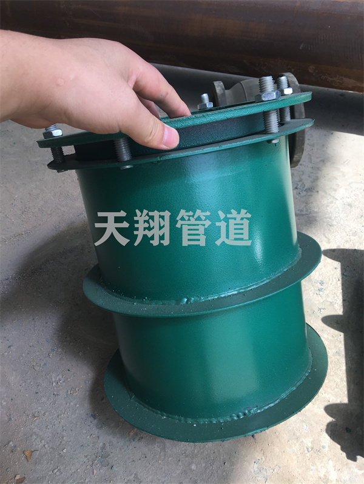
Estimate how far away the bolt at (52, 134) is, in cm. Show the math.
Endpoints: (49, 126), (64, 161)
Actual span ≈ 3.8 cm
Span in pixels = √((64 - 49)² + (161 - 126)²) = 38 px
Focal length ≈ 410 px
Depth = focal length × actual span / span in pixels = 410 × 3.8 / 38 = 41.0 cm
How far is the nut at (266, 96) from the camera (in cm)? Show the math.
Endpoints: (254, 98), (280, 93)
Actual span ≈ 2.1 cm
Span in pixels = √((280 - 254)² + (98 - 93)²) = 26 px
Depth = focal length × actual span / span in pixels = 410 × 2.1 / 26 = 33.1 cm
